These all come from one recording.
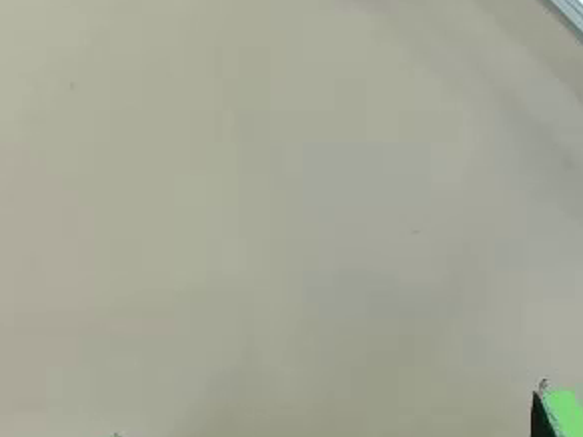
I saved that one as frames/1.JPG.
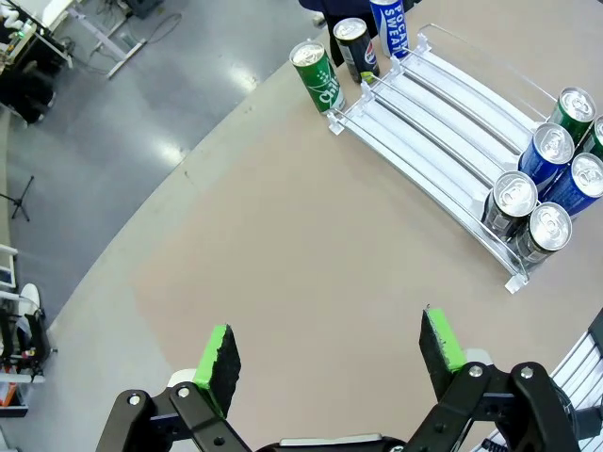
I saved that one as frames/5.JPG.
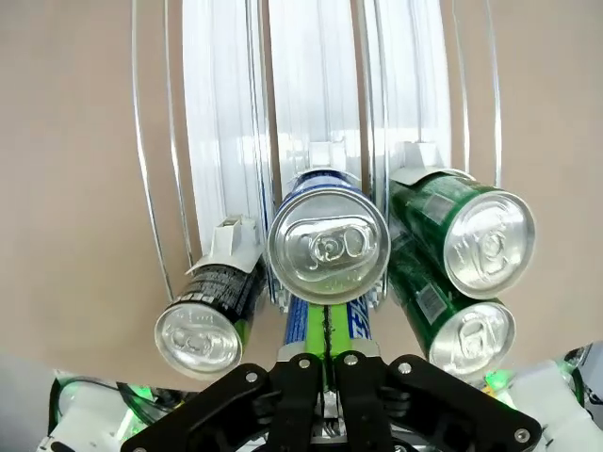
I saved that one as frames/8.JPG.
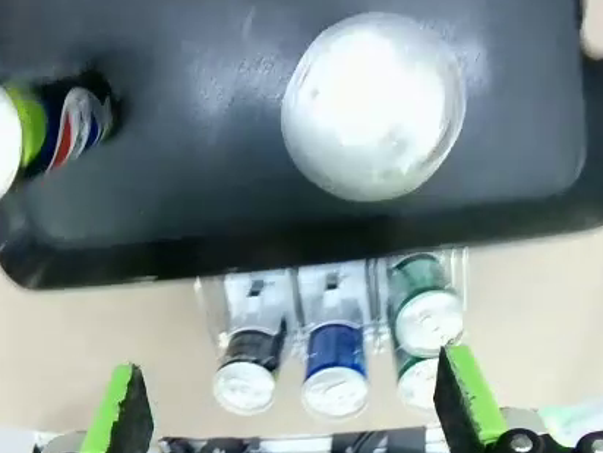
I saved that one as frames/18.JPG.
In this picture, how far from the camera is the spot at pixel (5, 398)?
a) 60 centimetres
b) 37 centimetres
a
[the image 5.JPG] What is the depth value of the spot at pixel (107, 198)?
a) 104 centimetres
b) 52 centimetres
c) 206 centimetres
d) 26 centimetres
c
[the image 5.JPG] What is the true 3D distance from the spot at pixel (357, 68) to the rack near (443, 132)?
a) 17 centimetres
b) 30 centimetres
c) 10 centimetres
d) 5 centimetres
a
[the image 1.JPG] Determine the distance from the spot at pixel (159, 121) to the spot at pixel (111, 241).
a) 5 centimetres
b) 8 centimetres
a
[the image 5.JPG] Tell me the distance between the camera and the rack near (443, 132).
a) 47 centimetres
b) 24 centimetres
a
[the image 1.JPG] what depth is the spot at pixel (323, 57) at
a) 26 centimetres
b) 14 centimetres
a
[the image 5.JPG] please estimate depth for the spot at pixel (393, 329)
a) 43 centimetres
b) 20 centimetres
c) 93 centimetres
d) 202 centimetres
a
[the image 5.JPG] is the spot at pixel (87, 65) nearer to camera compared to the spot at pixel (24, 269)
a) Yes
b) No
b
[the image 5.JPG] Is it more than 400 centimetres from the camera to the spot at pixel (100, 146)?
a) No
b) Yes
a
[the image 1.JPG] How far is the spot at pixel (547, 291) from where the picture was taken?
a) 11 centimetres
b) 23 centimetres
b
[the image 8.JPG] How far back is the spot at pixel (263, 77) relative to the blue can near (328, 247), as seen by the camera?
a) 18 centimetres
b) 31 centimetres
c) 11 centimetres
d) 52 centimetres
c
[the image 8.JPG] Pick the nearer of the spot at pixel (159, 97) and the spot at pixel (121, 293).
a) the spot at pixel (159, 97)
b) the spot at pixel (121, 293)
a
